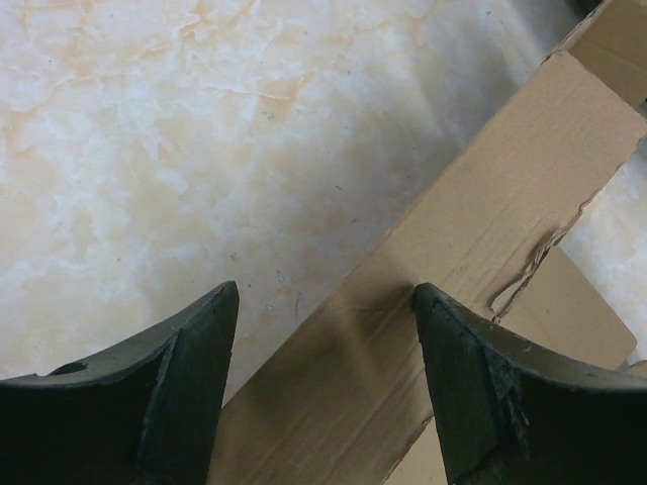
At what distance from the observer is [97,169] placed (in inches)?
11.46

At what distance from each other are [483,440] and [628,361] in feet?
1.324

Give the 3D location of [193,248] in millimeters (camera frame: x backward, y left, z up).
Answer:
(-300, 103, -4)

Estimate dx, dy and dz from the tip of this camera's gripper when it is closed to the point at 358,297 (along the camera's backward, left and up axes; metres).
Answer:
(-0.003, -0.010, -0.002)

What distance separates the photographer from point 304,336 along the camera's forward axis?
14.6 cm

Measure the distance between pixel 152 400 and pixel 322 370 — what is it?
0.252ft

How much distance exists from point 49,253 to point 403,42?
351 millimetres

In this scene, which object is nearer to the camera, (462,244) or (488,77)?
(462,244)

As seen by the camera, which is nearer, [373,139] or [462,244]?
[462,244]

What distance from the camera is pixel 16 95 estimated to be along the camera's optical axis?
28.5 cm

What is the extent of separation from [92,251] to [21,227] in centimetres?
4.8

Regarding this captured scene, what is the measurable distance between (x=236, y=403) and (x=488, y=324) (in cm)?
9.0

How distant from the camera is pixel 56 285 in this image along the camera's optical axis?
0.273 meters

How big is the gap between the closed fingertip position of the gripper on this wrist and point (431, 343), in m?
0.041

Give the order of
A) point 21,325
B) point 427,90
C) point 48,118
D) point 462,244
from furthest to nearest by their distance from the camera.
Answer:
point 427,90, point 48,118, point 21,325, point 462,244

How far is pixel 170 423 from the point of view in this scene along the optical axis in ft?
0.282

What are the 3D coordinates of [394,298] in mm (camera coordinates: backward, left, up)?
(-154, -26, -22)

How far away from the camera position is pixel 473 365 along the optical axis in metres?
0.090

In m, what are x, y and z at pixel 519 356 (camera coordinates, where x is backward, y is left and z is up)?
(-0.080, -0.039, -0.023)

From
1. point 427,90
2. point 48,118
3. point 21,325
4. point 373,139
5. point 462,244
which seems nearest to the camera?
point 462,244

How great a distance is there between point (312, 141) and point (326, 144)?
0.038 ft

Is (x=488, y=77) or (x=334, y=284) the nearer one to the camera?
(x=334, y=284)

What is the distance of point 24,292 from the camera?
0.876 feet

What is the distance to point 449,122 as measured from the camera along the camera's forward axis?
37.8 centimetres

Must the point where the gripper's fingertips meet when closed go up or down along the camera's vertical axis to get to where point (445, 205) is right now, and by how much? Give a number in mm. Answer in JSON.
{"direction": "up", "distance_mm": 35}

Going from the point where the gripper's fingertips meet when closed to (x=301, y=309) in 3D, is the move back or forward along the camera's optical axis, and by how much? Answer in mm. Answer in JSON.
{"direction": "forward", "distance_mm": 165}

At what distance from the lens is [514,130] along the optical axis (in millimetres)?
178
